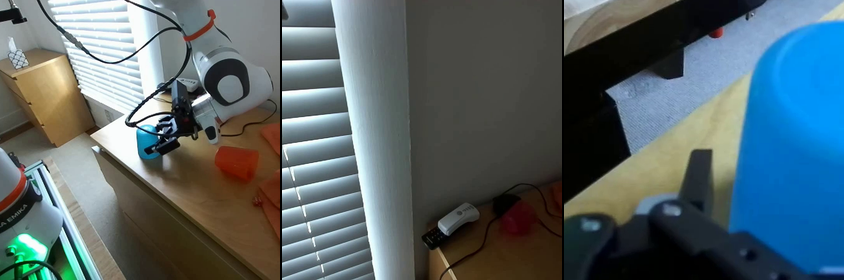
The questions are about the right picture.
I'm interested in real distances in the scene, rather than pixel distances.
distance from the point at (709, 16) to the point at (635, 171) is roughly 11.0 inches
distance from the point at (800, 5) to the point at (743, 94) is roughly 60.3 inches
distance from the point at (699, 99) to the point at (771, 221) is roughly 48.2 inches
